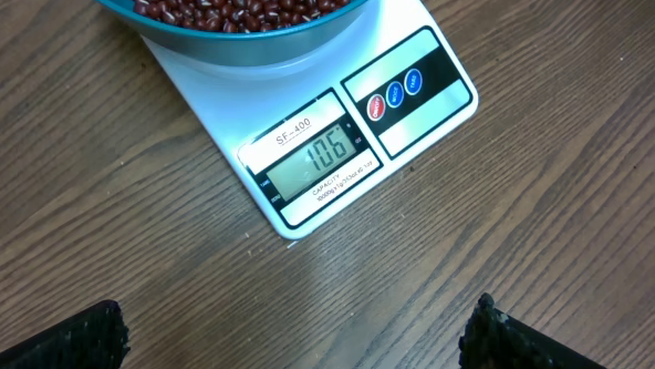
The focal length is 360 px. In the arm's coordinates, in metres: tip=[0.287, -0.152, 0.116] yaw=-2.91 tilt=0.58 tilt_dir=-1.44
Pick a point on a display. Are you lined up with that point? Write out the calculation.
Display: at (321, 154)
Spot straight below the gripper: (286, 274)
Error right in the image ≈ 0.019 m
Error up in the image ≈ 0.071 m
Image right, in the arm's axes = (cos(yaw), sin(yaw)) = (cos(-2.91), sin(-2.91)) = (-0.973, -0.230)
Image up, in the arm's axes = (-sin(yaw), cos(yaw)) = (0.230, -0.973)
Move = error right · image right + error up · image up = 0.019 · (-0.973, -0.230) + 0.071 · (0.230, -0.973) = (-0.002, -0.073) m
New position = tip + move = (0.287, -0.152) + (-0.002, -0.073) = (0.285, -0.225) m
Distance to move = √((-0.002)² + (-0.073)²) = 0.073 m
Lined up (within 0.02 m)? 0.073 ≥ 0.02, so no
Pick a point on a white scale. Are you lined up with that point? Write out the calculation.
White scale: at (319, 121)
Spot straight below the gripper: (286, 274)
Error right in the image ≈ 0.017 m
Error up in the image ≈ 0.089 m
Image right, in the arm's axes = (cos(yaw), sin(yaw)) = (cos(-2.91), sin(-2.91)) = (-0.973, -0.230)
Image up, in the arm's axes = (-sin(yaw), cos(yaw)) = (0.230, -0.973)
Move = error right · image right + error up · image up = 0.017 · (-0.973, -0.230) + 0.089 · (0.230, -0.973) = (0.004, -0.091) m
New position = tip + move = (0.287, -0.152) + (0.004, -0.091) = (0.291, -0.243) m
Distance to move = √(0.004² + (-0.091)²) = 0.091 m
Lined up (within 0.02 m)? 0.091 ≥ 0.02, so no
